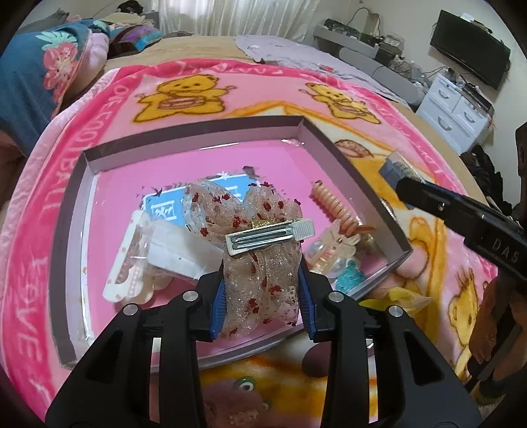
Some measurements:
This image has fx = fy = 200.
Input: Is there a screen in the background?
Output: Yes, there is a screen at the upper right.
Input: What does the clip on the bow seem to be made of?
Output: Shiny metal
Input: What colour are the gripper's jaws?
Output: The gripper's jaws are black.
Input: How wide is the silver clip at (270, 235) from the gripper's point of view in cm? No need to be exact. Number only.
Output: 1
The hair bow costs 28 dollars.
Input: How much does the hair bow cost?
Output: The hair bow costs 28 dollars.
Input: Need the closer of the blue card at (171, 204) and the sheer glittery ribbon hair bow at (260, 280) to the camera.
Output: sheer glittery ribbon hair bow
